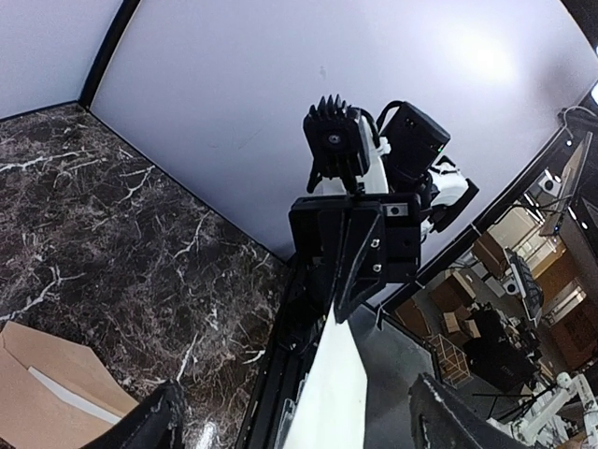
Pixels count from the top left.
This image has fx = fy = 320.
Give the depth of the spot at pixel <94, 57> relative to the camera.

0.650 m.

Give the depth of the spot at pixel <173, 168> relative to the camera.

0.777 m.

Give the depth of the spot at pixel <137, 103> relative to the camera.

0.721 m.

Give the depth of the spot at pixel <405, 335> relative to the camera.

0.867 m.

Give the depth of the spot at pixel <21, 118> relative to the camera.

0.495 m.

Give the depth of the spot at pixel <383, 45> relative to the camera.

0.576 m.

